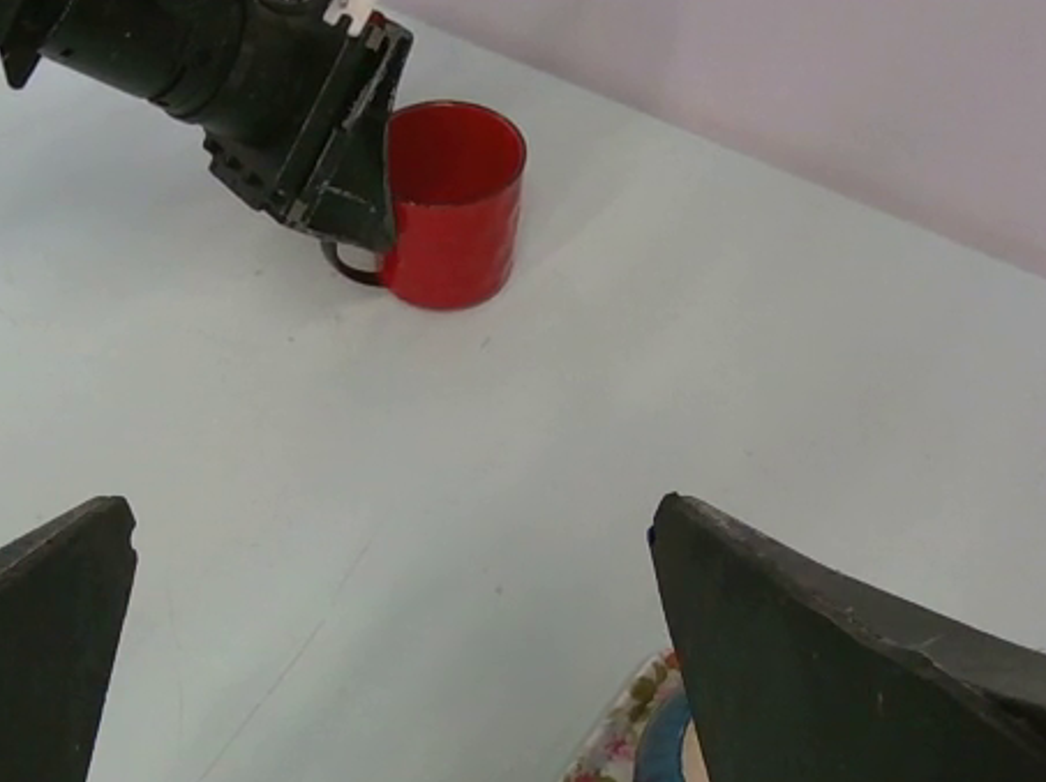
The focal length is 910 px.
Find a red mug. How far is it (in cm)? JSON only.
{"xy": [458, 155], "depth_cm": 51.4}
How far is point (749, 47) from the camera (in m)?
0.548
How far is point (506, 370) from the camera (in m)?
0.497
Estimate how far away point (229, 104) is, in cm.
36.6
